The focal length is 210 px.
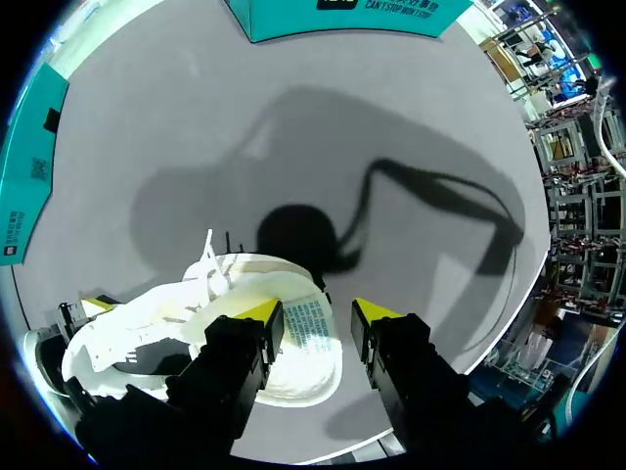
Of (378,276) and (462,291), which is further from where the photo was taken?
(462,291)

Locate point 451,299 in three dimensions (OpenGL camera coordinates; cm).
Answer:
(17.6, -9.6, -22.0)

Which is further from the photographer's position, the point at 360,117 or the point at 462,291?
the point at 462,291

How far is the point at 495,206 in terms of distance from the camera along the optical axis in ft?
0.79

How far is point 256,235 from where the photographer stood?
0.579ft

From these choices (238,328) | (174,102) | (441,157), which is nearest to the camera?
(238,328)

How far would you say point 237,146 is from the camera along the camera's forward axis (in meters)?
0.17

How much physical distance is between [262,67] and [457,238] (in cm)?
30.9

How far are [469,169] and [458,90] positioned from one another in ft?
0.49

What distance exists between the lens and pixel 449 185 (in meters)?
0.22

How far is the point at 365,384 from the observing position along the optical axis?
198 mm

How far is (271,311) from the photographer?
101mm

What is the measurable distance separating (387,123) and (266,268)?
0.633 feet

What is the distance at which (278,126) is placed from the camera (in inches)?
7.08

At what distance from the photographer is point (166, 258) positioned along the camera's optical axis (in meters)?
0.16

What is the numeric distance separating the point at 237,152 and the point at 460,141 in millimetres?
284

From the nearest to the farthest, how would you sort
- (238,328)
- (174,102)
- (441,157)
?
(238,328) < (174,102) < (441,157)

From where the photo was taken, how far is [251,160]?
0.18 meters

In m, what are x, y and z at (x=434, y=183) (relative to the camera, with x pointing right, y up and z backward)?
(0.137, 0.050, -0.212)

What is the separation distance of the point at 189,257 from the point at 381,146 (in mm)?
220

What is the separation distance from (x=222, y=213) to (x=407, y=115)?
230 millimetres

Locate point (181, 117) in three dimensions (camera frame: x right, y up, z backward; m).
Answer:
(-0.142, 0.114, -0.160)
